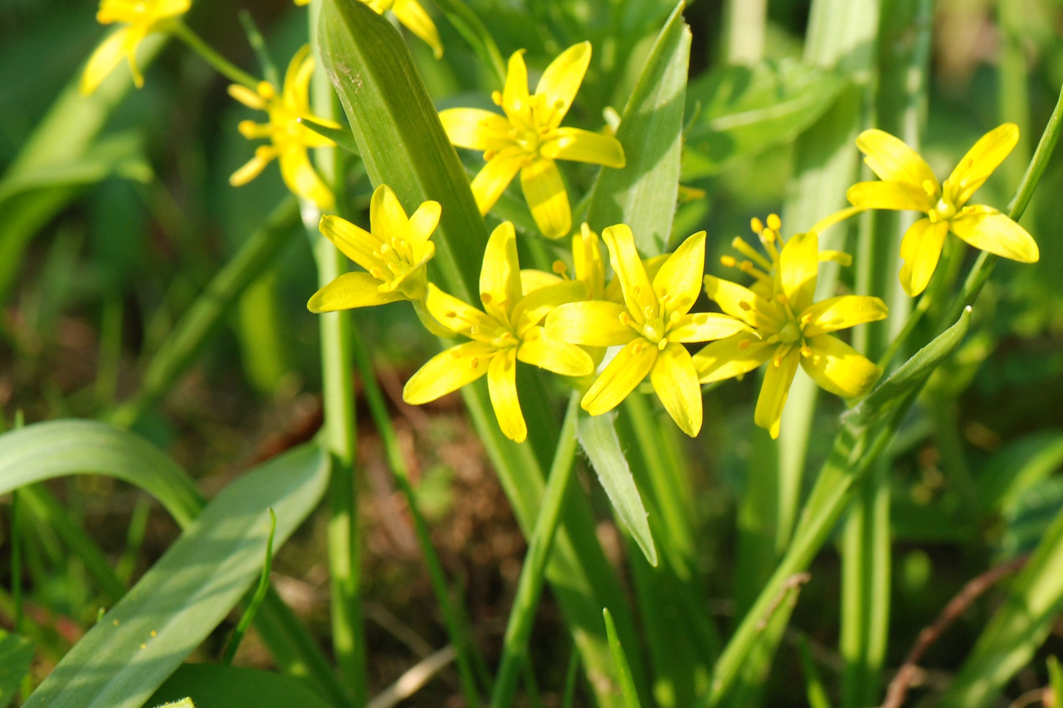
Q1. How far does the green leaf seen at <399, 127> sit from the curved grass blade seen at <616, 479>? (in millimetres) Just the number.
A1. 53

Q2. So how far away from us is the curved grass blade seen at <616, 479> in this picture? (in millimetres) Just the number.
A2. 178

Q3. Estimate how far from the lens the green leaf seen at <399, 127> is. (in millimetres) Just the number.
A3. 184

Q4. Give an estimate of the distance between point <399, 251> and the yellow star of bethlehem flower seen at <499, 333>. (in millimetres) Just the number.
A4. 17

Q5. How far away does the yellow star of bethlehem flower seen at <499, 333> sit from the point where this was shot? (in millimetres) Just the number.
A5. 184

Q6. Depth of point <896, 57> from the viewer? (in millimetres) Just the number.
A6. 234

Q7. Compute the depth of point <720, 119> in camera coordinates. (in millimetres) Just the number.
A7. 215

